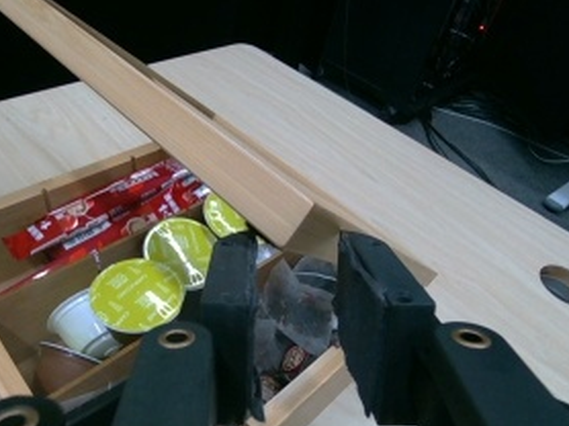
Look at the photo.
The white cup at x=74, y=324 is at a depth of 26.3 cm.
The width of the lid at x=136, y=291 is 5.0 cm.
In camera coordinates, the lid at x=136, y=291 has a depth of 24.8 cm.
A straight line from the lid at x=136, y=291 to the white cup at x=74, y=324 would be 4.8 cm long.
